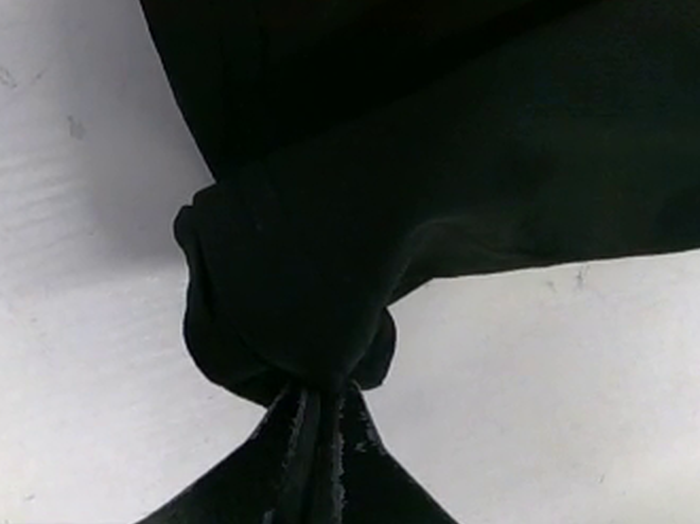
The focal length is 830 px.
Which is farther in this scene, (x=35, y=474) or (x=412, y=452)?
(x=412, y=452)

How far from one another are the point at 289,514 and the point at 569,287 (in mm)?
129

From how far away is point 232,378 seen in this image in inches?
6.32

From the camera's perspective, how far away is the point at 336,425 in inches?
4.53

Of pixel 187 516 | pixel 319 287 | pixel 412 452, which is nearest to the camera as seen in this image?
pixel 187 516

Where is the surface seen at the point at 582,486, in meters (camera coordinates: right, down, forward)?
(0.066, 0.064, 0.234)

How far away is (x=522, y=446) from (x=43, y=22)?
155mm

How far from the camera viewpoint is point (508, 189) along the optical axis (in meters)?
0.166

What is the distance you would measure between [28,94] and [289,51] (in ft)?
0.156

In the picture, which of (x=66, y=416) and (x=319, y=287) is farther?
(x=66, y=416)

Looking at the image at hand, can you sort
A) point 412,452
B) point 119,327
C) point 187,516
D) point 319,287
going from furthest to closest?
point 412,452 > point 119,327 > point 319,287 > point 187,516

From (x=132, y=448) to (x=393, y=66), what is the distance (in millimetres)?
106

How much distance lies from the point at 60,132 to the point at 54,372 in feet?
0.179

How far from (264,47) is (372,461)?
82 millimetres

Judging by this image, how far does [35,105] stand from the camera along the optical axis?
152mm

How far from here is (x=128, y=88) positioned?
6.06 inches

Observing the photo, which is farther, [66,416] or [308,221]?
[66,416]

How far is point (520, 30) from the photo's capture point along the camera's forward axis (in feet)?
0.521

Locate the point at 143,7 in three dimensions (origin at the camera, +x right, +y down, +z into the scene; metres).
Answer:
(-0.036, -0.044, 0.147)

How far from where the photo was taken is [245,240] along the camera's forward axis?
0.153 metres

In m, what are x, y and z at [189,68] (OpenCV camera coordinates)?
(-0.029, -0.035, 0.152)

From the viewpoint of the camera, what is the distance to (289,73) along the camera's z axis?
0.155 meters

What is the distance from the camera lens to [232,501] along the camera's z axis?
0.087 meters
